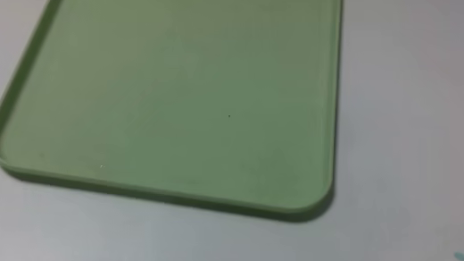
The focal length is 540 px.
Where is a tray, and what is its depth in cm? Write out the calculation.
Position in the image: (178, 83)
Edges: (14, 75), (335, 91)
Size in the image = sqrt((335 - 14)^2 + (91 - 75)^2) = 321 px
Actual size: about 25.8 cm
Distance from the camera = focal length * actual size / size in the image = 540 * 25.8 / 321 = 43.4 cm
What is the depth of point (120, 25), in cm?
47.7
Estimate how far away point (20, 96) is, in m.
0.427
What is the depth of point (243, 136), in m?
0.420
